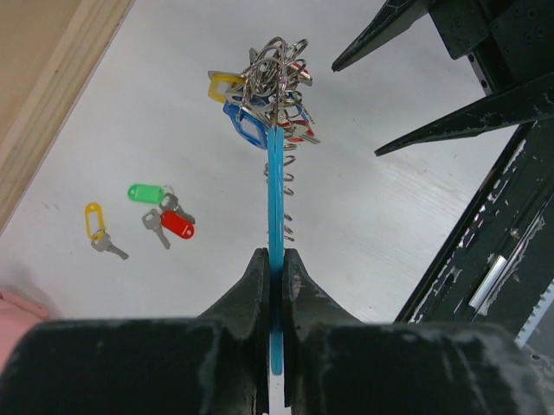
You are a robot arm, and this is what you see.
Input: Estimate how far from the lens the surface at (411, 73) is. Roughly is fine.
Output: 41 cm
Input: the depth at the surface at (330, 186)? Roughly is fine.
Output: 42 cm
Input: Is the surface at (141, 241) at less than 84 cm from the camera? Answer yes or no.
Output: yes
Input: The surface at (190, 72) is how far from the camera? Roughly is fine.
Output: 43 cm
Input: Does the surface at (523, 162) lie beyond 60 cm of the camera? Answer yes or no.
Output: no
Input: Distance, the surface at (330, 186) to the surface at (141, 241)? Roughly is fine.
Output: 25 cm
